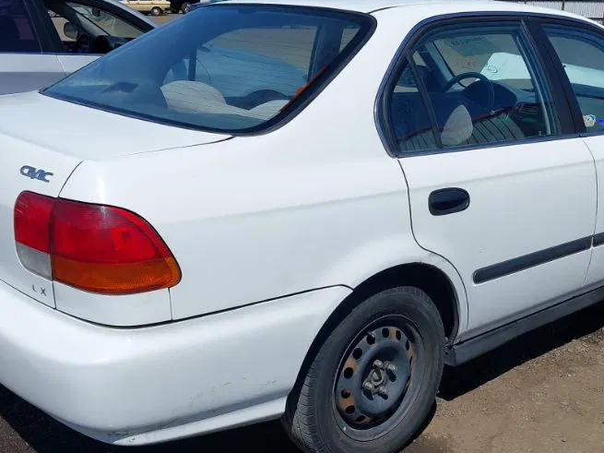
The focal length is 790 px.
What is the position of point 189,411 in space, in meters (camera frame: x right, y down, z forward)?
(-0.34, 0.56, 2.41)

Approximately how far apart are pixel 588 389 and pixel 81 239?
248 centimetres

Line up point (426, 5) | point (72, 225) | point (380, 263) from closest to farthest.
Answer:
1. point (72, 225)
2. point (380, 263)
3. point (426, 5)

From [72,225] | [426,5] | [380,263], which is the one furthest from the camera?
[426,5]

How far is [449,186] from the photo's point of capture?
2.90 meters

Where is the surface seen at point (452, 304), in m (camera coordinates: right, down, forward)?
(0.60, 0.31, 3.13)

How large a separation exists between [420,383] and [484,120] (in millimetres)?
1111

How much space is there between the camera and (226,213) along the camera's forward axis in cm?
237

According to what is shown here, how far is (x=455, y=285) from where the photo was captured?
9.93 ft

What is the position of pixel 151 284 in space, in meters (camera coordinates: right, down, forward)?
(-0.43, 0.17, 2.28)

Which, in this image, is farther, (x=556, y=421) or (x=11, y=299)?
(x=556, y=421)

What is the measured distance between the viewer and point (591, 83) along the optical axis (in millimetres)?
4071

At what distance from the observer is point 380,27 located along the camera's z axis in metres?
2.98

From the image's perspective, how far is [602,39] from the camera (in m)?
3.87

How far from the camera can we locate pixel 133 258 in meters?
2.27

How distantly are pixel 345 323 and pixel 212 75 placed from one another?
1211 mm

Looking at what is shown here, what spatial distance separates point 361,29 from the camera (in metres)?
2.98

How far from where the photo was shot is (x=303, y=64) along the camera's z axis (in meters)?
3.09

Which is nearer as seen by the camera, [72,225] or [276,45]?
[72,225]

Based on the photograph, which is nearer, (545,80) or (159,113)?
(159,113)

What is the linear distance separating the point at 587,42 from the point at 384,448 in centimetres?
223

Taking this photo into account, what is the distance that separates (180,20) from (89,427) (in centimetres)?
209

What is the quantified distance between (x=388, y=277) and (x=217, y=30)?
54.0 inches
